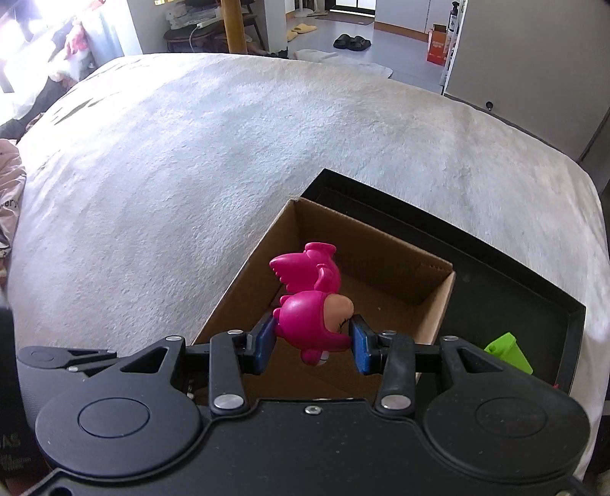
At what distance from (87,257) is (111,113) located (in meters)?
0.475

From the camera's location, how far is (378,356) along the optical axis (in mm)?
90

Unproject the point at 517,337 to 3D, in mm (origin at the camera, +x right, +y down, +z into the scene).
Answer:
(239, 99, 258)

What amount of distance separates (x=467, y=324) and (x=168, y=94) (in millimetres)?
764

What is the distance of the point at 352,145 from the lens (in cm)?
42.9

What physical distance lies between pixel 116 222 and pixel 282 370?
0.336 metres

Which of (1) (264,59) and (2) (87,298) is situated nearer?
(2) (87,298)

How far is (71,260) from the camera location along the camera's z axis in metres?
0.331

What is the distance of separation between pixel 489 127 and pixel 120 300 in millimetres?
710

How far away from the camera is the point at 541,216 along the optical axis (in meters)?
0.351

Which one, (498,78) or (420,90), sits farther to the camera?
(498,78)

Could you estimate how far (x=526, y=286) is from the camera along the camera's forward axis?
0.926ft

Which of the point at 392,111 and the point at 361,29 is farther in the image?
the point at 361,29

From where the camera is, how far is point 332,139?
43.5 cm

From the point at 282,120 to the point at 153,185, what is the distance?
0.247 metres

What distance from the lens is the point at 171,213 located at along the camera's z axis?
0.360 metres

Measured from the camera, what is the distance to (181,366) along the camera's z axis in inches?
2.98

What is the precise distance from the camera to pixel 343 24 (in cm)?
202.2

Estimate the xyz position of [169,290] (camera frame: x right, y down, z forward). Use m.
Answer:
(-0.169, 0.045, 0.304)

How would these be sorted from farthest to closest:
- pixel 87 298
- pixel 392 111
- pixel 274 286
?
pixel 392 111
pixel 87 298
pixel 274 286

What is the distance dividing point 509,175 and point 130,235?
61.8 cm

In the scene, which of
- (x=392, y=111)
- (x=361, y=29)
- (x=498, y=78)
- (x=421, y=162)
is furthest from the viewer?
(x=361, y=29)

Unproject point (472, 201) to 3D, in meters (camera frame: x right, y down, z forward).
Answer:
(0.239, -0.077, 0.372)
